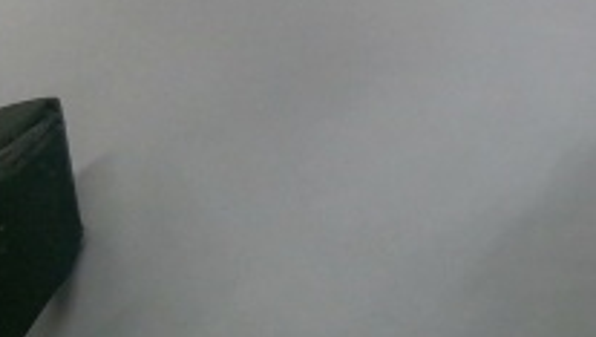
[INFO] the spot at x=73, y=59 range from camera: 109 millimetres
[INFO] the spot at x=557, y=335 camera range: 91 millimetres
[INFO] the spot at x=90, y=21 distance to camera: 112 millimetres
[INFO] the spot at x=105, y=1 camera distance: 114 millimetres
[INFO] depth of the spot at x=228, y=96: 106 millimetres
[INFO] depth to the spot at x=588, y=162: 101 millimetres
